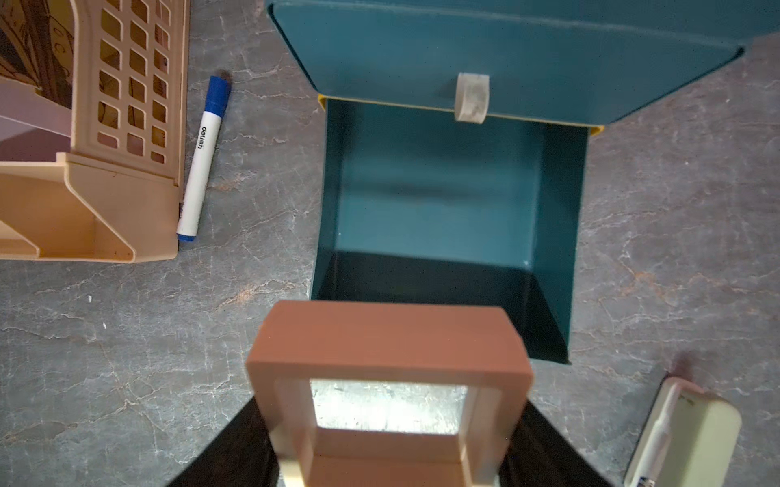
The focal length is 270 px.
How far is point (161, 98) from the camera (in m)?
0.240
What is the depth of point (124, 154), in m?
0.208
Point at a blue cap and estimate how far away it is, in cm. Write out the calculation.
Position in the image: (217, 93)
Edge pixels: (213, 113), (221, 78)
Apparent span = sqrt((221 - 213)^2 + (113 - 78)^2) = 36 px
Physical span: about 3.1 cm
Distance from the camera = focal length * physical span / apparent span = 270 * 3.1 / 36 = 23.2 cm
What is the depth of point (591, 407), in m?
0.245
